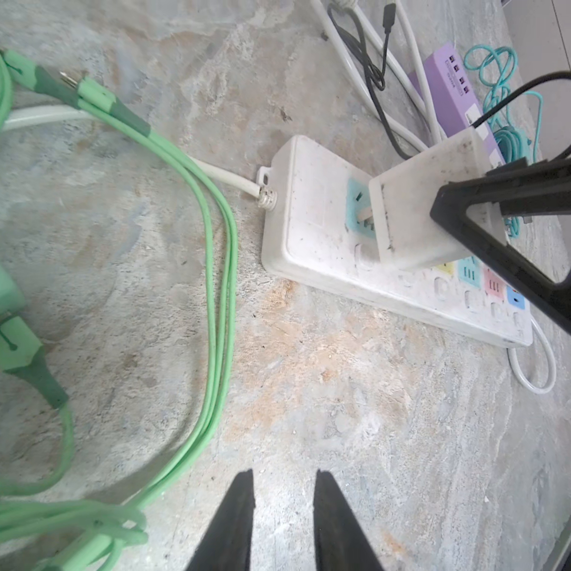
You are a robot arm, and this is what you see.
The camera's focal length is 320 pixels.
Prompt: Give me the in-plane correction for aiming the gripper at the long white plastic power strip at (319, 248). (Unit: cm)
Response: right 2.3, up 3.0

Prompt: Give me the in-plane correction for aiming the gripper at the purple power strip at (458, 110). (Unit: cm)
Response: right 17.6, up 10.6

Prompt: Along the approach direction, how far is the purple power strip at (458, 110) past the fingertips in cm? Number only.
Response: 29.4

